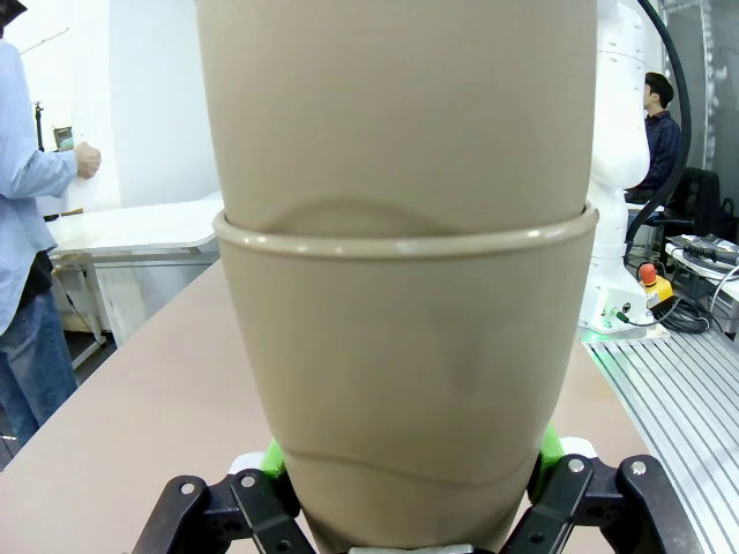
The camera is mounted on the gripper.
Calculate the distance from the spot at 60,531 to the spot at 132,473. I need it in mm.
90 millimeters

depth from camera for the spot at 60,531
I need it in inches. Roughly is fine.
9 inches

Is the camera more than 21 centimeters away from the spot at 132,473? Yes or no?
yes

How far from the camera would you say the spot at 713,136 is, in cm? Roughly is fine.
254 centimeters

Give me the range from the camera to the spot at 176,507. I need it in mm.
82 millimeters

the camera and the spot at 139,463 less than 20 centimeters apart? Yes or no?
no

